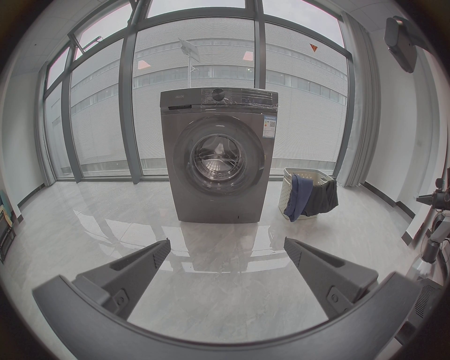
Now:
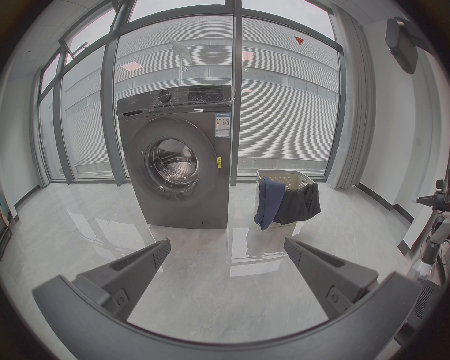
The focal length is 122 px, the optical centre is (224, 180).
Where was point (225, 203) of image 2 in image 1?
[262, 197]
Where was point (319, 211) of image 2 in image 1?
[337, 204]
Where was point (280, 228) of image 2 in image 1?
[304, 220]
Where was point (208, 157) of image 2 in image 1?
[255, 155]
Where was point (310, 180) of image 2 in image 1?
[329, 177]
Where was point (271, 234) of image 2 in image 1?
[298, 226]
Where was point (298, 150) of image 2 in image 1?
[311, 151]
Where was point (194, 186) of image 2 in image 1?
[237, 182]
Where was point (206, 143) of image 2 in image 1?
[254, 142]
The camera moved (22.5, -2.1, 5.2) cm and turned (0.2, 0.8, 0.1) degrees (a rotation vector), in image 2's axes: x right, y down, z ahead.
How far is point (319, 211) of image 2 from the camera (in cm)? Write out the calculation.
Same point in image 1: (337, 204)
Lens distortion: too large to triangulate
Depth by eye: about 69.2 cm
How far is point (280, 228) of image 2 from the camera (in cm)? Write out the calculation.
Same point in image 1: (304, 220)
Lens distortion: too large to triangulate
Depth by eye: about 80.2 cm
